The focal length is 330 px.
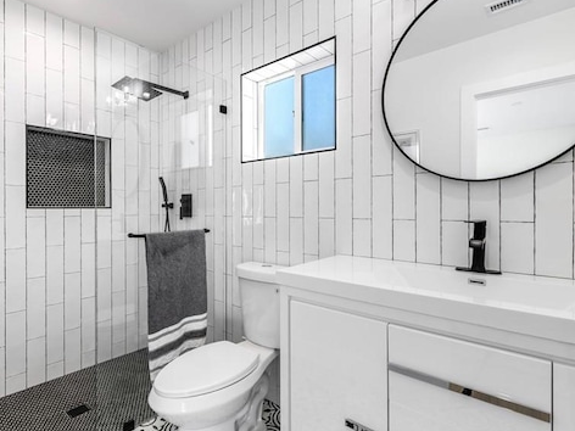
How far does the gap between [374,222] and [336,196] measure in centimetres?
23

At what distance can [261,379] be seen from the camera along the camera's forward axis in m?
1.62

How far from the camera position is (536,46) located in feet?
3.55

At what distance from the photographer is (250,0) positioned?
1.96 metres

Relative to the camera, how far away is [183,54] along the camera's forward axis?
2.40m

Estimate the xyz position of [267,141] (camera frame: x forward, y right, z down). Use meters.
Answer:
(2.08, -0.13, -0.47)

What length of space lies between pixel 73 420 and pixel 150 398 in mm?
835

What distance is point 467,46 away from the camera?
1.22 meters

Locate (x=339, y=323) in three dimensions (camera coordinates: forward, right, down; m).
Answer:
(1.09, 0.17, 0.35)

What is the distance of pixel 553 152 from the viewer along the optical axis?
3.48ft

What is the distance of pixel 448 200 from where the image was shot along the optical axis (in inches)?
50.6

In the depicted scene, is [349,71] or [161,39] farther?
[161,39]

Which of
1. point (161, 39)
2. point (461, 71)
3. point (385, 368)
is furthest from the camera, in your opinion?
point (161, 39)

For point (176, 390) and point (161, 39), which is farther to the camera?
point (161, 39)

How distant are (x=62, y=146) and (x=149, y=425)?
1766 mm

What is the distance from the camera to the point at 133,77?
5.60ft

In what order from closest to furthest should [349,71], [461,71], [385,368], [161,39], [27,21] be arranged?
[385,368] < [461,71] < [349,71] < [27,21] < [161,39]

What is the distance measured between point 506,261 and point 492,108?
55 centimetres

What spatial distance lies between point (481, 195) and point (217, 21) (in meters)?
1.94

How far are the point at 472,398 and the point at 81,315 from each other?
2355 millimetres

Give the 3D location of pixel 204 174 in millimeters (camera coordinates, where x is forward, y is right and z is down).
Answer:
(1932, -487, -242)

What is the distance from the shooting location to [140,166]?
5.57 feet

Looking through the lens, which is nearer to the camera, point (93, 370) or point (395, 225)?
point (395, 225)
